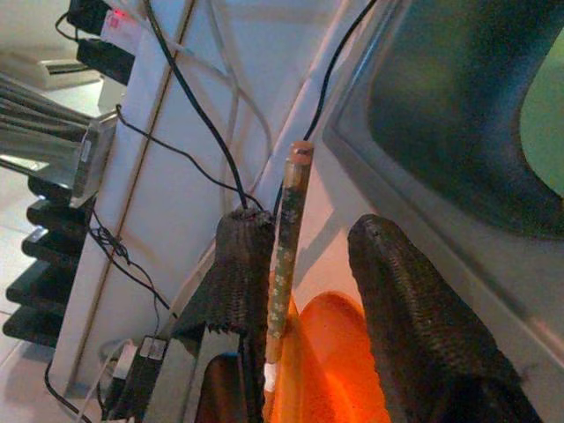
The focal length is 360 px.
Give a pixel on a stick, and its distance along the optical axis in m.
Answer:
(286, 247), 0.114 m

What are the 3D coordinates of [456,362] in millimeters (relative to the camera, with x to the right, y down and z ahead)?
(28, 24, 57)

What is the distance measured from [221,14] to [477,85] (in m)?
0.293

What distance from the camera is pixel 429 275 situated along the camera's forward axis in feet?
0.234

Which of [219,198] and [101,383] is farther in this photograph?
[101,383]

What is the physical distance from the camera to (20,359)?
2.226ft

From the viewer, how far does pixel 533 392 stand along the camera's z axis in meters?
0.109

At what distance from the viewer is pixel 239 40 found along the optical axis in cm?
41.9

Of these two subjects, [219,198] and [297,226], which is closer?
[297,226]

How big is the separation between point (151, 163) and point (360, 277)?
43.2cm

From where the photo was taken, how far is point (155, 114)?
1.448 feet

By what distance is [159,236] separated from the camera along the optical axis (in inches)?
20.64

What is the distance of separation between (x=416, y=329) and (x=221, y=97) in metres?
0.426

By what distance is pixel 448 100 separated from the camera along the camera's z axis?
36.7cm

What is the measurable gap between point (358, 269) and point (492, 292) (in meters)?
0.074

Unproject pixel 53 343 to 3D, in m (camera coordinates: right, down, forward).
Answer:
(-0.436, 0.245, 0.662)

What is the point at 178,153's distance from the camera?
0.466 m

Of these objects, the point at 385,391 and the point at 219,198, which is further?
the point at 219,198
